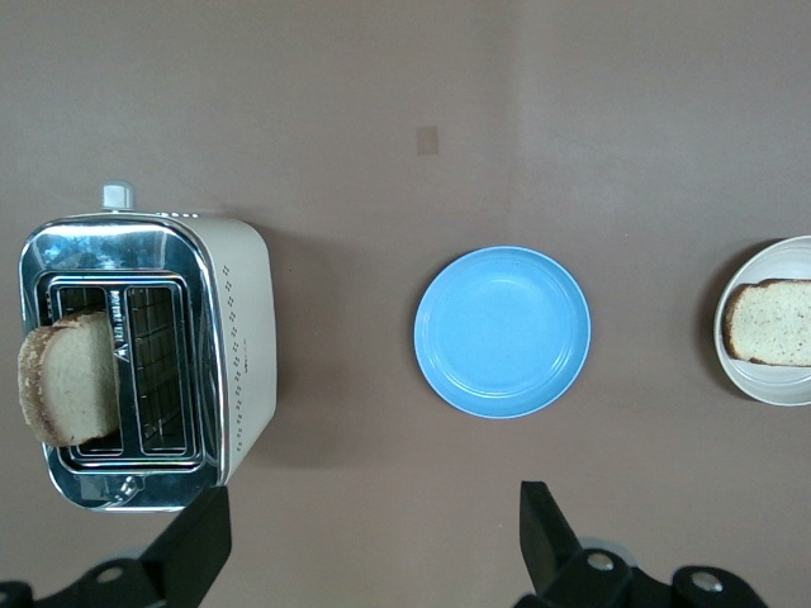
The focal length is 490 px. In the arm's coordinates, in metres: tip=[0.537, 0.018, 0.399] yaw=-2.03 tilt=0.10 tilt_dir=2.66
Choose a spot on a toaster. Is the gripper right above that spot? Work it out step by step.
Toaster: at (181, 284)
Where the gripper would land: (401, 298)
Gap right in the picture ≈ -0.164 m
Gap up in the picture ≈ 0.045 m
Picture right, in the arm's axes = (cos(yaw), sin(yaw)) = (cos(-2.03), sin(-2.03)) = (-0.443, -0.896)
Picture up, in the arm's axes = (-sin(yaw), cos(yaw)) = (0.896, -0.443)
Move = gap right * picture right + gap up * picture up = -0.164 * (-0.443, -0.896) + 0.045 * (0.896, -0.443) = (0.113, 0.127) m
Goal = tip + move = (0.537, 0.018) + (0.113, 0.127) = (0.650, 0.145) m
Distance to move = sqrt(0.113^2 + 0.127^2) = 0.170 m
Lined up (within 0.02 m)? 0.170 >= 0.02, so no
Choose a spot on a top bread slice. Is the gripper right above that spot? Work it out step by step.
Top bread slice: at (69, 374)
Where the gripper would land: (401, 298)
Gap right in the picture ≈ -0.246 m
Gap up in the picture ≈ -0.018 m
Picture right, in the arm's axes = (cos(yaw), sin(yaw)) = (cos(-2.03), sin(-2.03)) = (-0.443, -0.896)
Picture up, in the arm's axes = (-sin(yaw), cos(yaw)) = (0.896, -0.443)
Move = gap right * picture right + gap up * picture up = -0.246 * (-0.443, -0.896) + (-0.018) * (0.896, -0.443) = (0.093, 0.228) m
Goal = tip + move = (0.537, 0.018) + (0.093, 0.228) = (0.630, 0.246) m
Distance to move = sqrt(0.093^2 + 0.228^2) = 0.246 m
Lined up (within 0.02 m)? 0.246 >= 0.02, so no
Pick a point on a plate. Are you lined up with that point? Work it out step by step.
Plate: at (502, 328)
Where the gripper would land: (401, 298)
Gap right in the picture ≈ 0.116 m
Gap up in the picture ≈ -0.036 m
Picture right, in the arm's axes = (cos(yaw), sin(yaw)) = (cos(-2.03), sin(-2.03)) = (-0.443, -0.896)
Picture up, in the arm's axes = (-sin(yaw), cos(yaw)) = (0.896, -0.443)
Move = gap right * picture right + gap up * picture up = 0.116 * (-0.443, -0.896) + (-0.036) * (0.896, -0.443) = (-0.084, -0.088) m
Goal = tip + move = (0.537, 0.018) + (-0.084, -0.088) = (0.453, -0.070) m
Distance to move = sqrt((-0.084)^2 + (-0.088)^2) = 0.122 m
Lined up (within 0.02 m)? 0.122 >= 0.02, so no
